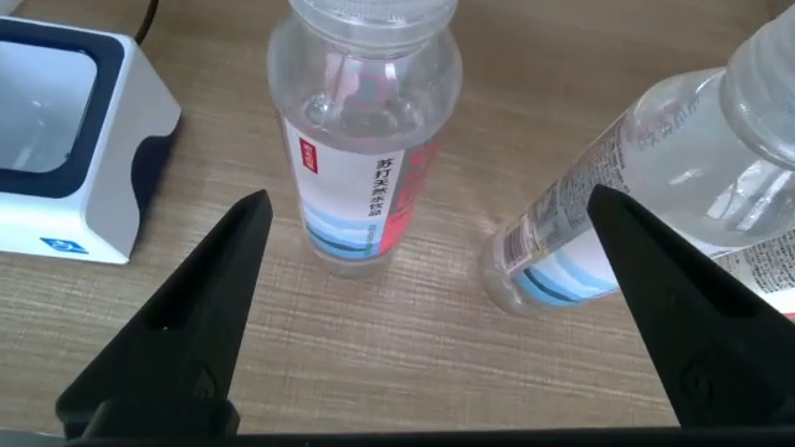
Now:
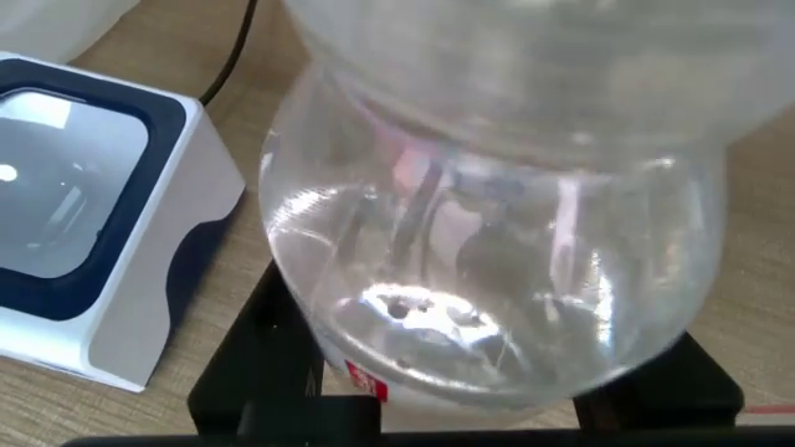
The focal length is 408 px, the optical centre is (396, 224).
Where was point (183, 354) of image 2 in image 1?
[153, 238]
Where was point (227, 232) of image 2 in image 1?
[173, 149]
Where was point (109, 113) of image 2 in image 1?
[60, 53]
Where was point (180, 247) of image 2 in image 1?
[137, 152]
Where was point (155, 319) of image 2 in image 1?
[127, 206]
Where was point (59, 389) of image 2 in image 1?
[61, 272]
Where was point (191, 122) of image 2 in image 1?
[129, 54]
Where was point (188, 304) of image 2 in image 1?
[150, 202]
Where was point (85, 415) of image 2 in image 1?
[86, 286]
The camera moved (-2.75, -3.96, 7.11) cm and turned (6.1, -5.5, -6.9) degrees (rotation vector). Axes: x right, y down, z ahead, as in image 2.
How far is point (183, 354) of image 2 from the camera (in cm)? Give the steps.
In image 1: (153, 238)
Lens distortion: small
With the camera's turn undone = (153, 238) rotated by (-6.1, 5.5, 6.9) degrees = (200, 254)
Shift in y = 254 − 354 = -100 px
Pixels from centre = 254 − 224 = 30 px
Depth = (focal length × move down − pixels from centre × move ahead) ÷ shift = (408 × (-3.96) − 30 × 7.11) ÷ (-100) = (-1615.68 − 213.3) ÷ (-100) = -1828.98 ÷ (-100) = 18.3 cm
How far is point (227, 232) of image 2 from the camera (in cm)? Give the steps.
In image 1: (173, 149)
Lens distortion: small
With the camera's turn undone = (173, 149) rotated by (-6.1, 5.5, 6.9) degrees = (232, 173)
Shift in y = 173 − 232 = -59 px
Pixels from centre = 173 − 224 = -51 px
Depth = (focal length × move down − pixels from centre × move ahead) ÷ shift = (408 × (-3.96) − (-51) × 7.11) ÷ (-59) = (-1615.68 − (-362.61)) ÷ (-59) = -1253.07 ÷ (-59) = 21.2 cm
